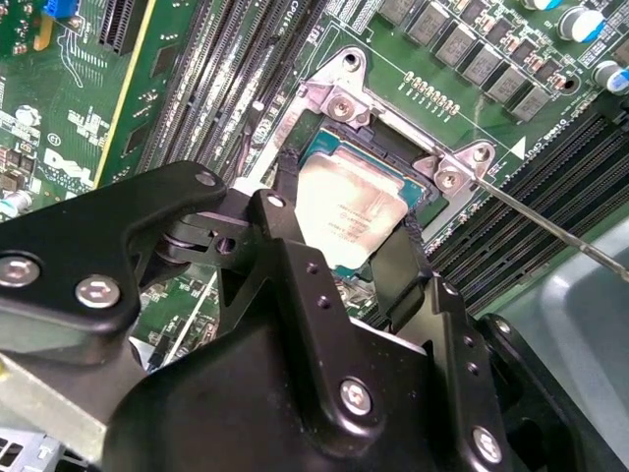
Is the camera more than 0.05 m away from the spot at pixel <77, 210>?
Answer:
yep
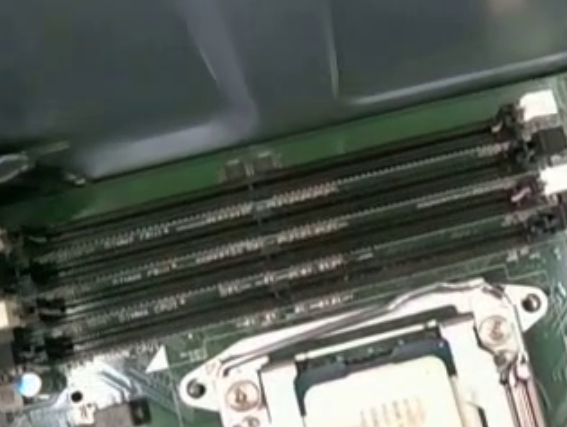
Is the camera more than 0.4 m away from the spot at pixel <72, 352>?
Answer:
nope
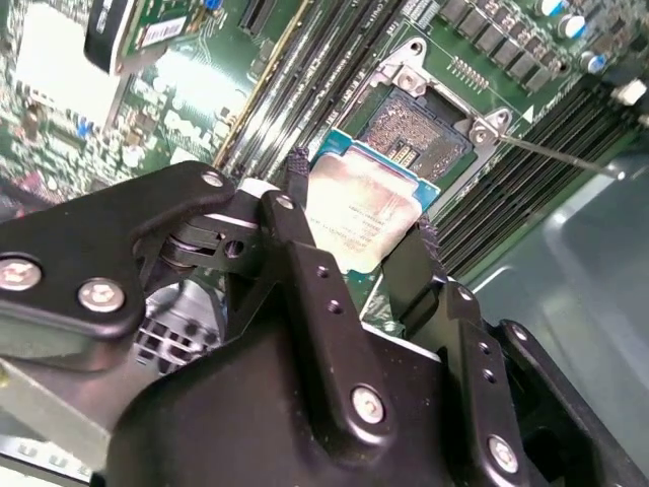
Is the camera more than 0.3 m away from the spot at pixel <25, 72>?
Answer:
nope
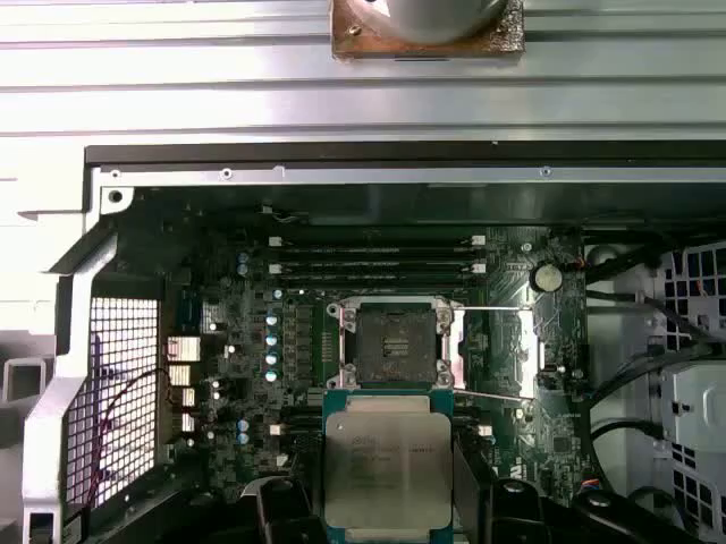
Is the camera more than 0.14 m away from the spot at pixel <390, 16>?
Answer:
yep
